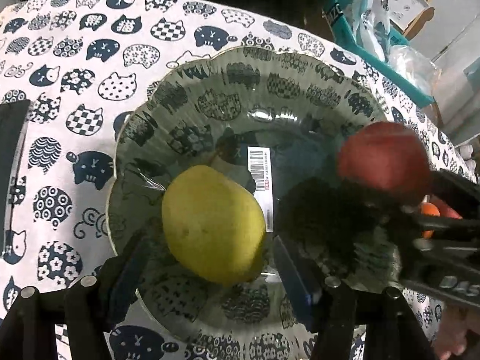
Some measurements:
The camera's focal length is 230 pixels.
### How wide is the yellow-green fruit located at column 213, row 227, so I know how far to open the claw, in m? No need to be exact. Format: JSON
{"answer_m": 0.07}

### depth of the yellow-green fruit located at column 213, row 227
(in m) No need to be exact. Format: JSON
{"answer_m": 0.11}

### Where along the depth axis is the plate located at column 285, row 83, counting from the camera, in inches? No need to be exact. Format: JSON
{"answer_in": 8}

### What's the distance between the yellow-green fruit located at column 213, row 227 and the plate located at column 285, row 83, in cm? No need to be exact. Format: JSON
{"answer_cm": 18}

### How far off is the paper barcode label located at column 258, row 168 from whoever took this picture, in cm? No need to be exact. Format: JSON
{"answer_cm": 19}

